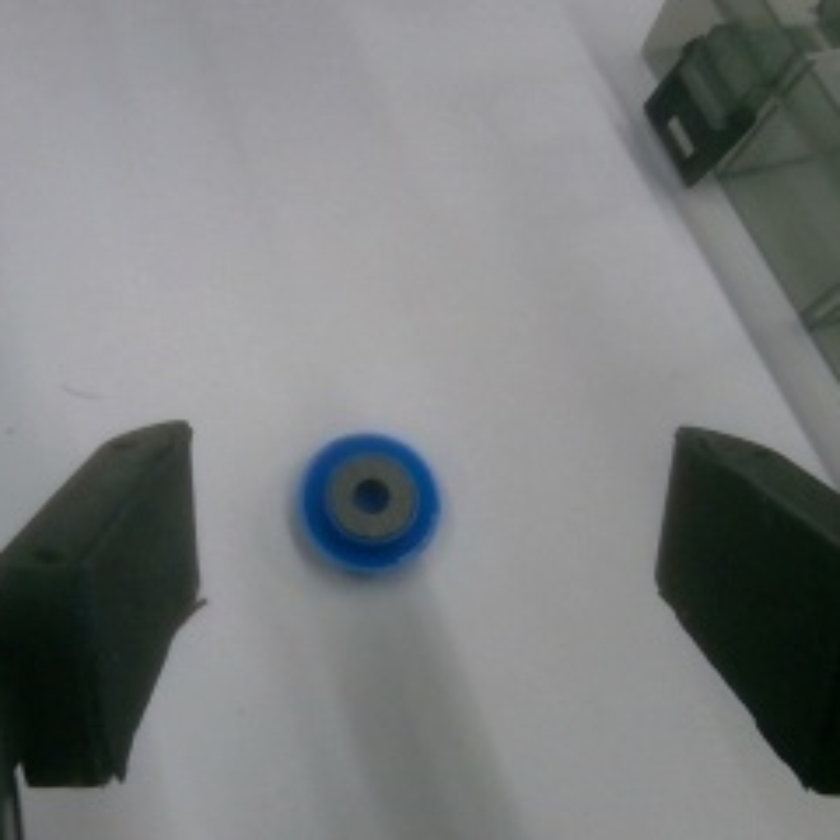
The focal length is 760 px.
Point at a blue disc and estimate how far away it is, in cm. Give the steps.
Position in the image: (369, 498)
Edge pixels: (302, 504), (439, 504)
Size in pixels = 439 − 302 = 137 px
Actual size ≈ 2.8 cm
Depth = focal length × actual size / size in pixels = 760 × 2.8 / 137 = 15.5 cm
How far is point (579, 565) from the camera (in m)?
0.16
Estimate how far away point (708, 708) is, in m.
0.15
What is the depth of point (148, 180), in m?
0.19
